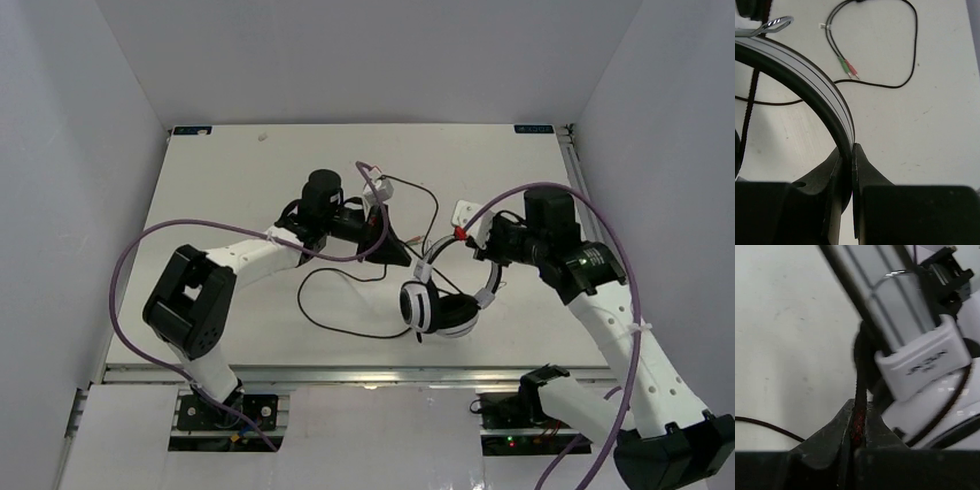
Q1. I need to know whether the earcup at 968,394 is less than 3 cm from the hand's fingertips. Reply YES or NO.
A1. NO.

